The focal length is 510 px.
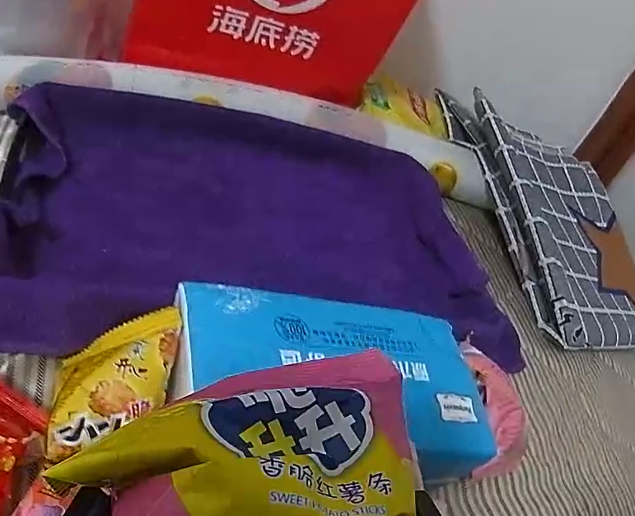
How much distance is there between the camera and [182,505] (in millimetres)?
78

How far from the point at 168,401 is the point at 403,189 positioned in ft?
1.05

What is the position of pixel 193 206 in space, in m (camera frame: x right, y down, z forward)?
(-0.084, -0.037, 0.343)

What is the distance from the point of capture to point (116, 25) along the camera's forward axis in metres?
0.46

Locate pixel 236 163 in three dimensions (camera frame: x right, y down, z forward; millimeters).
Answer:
(-62, -76, 394)

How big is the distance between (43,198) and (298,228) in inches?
7.02

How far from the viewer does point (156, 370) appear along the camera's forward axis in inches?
7.49

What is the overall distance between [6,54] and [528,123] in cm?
67.6

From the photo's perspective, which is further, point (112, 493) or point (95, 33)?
point (95, 33)

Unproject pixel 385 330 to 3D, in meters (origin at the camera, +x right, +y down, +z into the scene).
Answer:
(0.034, 0.035, 0.247)

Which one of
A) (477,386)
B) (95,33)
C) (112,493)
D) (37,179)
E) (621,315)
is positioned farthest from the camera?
(621,315)

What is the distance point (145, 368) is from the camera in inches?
7.41

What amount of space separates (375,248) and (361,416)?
294 millimetres

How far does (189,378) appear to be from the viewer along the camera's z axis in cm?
18.5

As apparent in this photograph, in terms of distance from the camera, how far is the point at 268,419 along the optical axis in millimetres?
97

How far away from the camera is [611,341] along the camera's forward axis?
46.4cm

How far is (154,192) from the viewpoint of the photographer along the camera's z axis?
1.103 feet

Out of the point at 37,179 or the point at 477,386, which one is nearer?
the point at 477,386

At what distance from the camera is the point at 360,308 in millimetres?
250

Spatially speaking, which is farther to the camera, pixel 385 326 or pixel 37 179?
pixel 37 179

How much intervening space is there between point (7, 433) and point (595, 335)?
0.49 meters

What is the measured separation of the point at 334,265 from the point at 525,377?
0.18m

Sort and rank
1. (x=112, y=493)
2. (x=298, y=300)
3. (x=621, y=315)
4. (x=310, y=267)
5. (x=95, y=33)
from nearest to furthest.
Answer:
(x=112, y=493)
(x=298, y=300)
(x=310, y=267)
(x=95, y=33)
(x=621, y=315)
